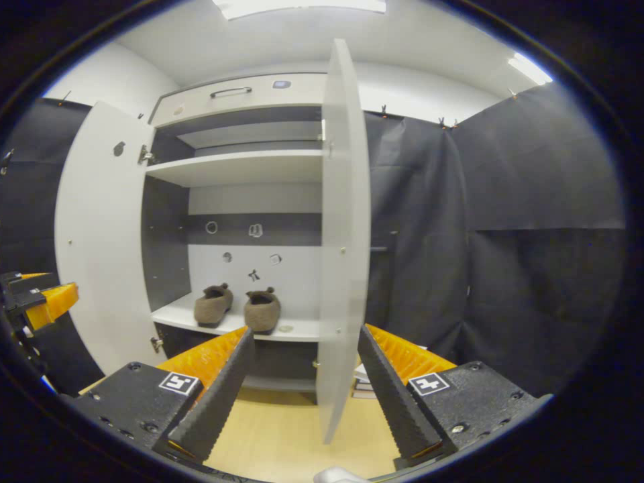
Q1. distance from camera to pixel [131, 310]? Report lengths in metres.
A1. 0.332 metres

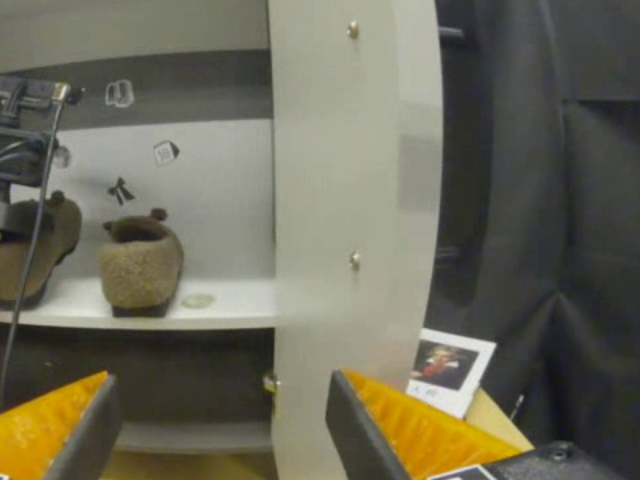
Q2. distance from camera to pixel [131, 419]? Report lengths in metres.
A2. 0.457 metres

